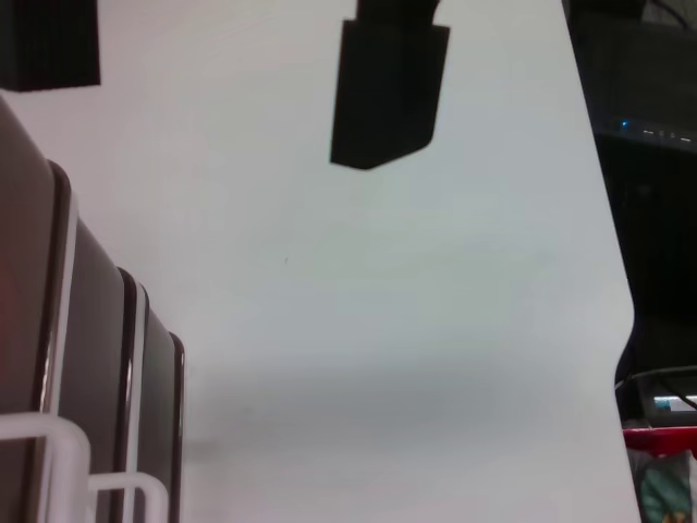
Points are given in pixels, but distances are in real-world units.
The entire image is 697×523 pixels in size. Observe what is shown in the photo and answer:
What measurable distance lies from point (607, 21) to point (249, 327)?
88.9 cm

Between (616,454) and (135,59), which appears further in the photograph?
(135,59)

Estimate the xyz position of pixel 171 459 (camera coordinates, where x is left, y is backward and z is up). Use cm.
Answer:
(10.1, -38.4, -10.9)

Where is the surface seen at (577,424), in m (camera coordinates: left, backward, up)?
(-0.140, -0.409, -0.095)

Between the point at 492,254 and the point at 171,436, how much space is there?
0.787ft

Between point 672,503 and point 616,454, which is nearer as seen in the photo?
point 616,454

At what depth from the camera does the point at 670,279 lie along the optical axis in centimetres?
105.5

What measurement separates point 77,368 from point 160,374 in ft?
0.367

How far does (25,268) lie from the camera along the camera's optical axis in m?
0.231

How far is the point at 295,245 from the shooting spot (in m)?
0.463

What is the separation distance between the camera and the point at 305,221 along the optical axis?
0.471 meters

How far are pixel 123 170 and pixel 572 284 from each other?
1.068ft

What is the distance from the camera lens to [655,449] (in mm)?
840

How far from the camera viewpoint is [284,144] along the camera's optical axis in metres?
0.497

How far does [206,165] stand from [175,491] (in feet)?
0.754

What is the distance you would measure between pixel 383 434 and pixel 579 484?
4.63 inches

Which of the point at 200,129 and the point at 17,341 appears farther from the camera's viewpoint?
the point at 200,129

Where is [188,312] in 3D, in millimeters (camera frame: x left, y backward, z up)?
(105, -442, -28)

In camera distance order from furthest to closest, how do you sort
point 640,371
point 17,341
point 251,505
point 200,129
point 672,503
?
point 640,371 → point 672,503 → point 200,129 → point 251,505 → point 17,341

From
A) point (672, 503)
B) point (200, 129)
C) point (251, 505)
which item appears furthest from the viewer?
point (672, 503)

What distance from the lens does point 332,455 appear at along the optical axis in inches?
15.83

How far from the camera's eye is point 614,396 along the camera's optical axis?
0.418 meters

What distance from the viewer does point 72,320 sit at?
26.6 cm
